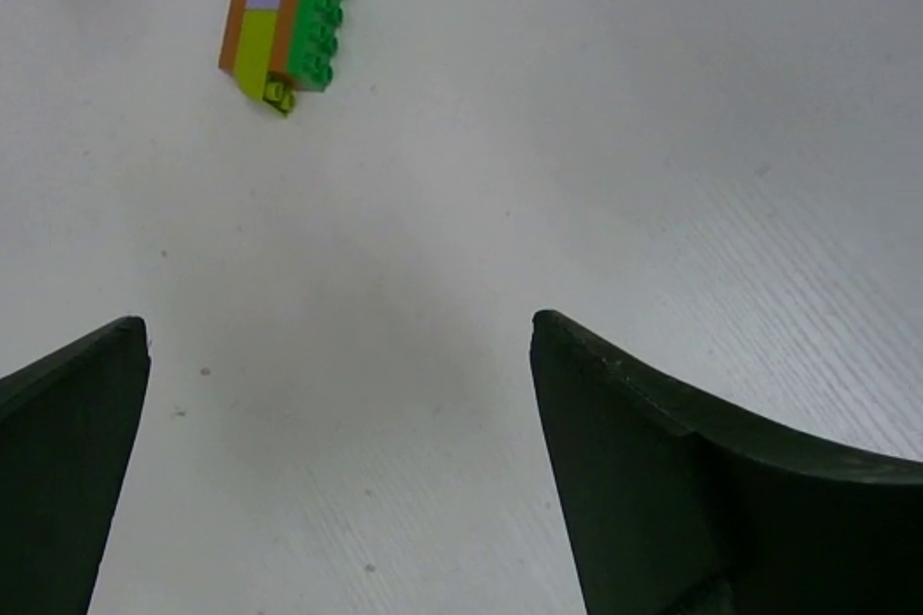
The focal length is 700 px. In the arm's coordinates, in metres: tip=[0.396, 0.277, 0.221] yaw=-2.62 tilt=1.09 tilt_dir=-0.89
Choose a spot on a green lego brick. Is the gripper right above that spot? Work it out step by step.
Green lego brick: pixel (314, 48)
Going straight down, the gripper lands at: (470, 352)
Gap right in the image ≈ -0.070 m
Gap up in the image ≈ 0.152 m
Image right, in the arm's axes = (cos(yaw), sin(yaw)) = (cos(-2.62), sin(-2.62)) = (-0.867, -0.498)
Image up, in the arm's axes = (-sin(yaw), cos(yaw)) = (0.498, -0.867)
Move = gap right · image right + gap up · image up = -0.070 · (-0.867, -0.498) + 0.152 · (0.498, -0.867) = (0.136, -0.097) m
New position = tip + move = (0.396, 0.277) + (0.136, -0.097) = (0.532, 0.180) m
Distance to move = √(0.136² + (-0.097)²) = 0.167 m
Lined up (within 0.02 m)? 0.167 ≥ 0.02, so no
